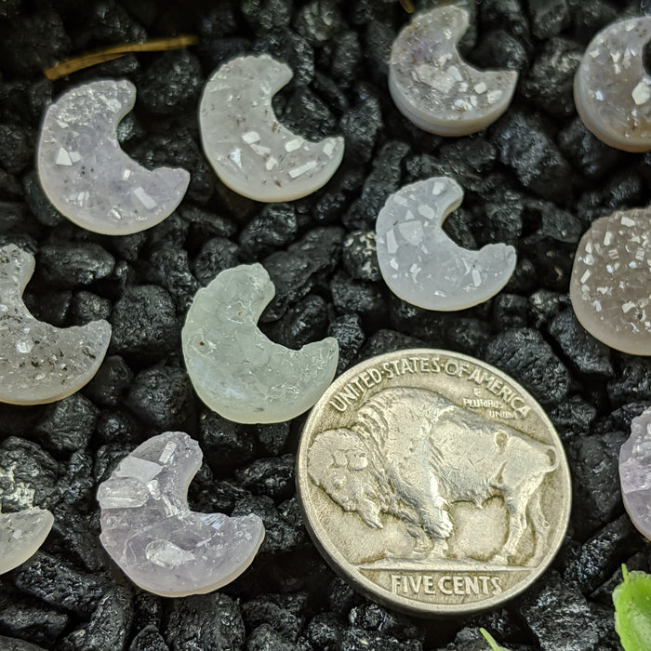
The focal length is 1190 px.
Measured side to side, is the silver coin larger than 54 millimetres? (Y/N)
N
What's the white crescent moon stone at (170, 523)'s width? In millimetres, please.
12
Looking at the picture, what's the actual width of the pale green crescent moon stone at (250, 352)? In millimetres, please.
12
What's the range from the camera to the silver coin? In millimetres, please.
92
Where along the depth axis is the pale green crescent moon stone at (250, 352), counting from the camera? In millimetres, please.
97
